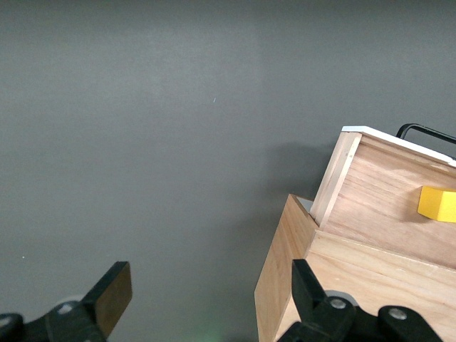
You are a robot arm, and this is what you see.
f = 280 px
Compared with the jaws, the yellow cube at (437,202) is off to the right.
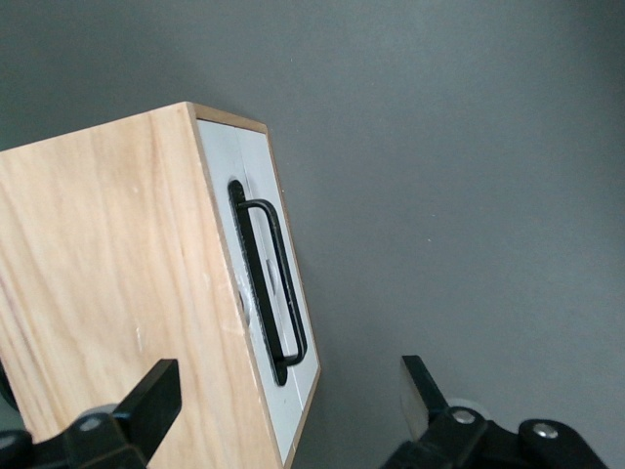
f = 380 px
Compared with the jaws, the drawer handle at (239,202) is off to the left.
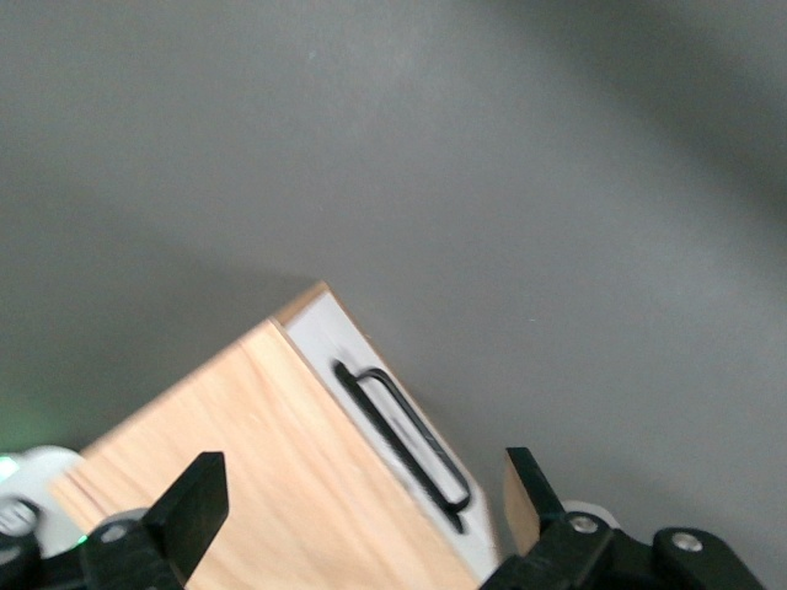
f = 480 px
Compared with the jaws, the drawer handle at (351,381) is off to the left.
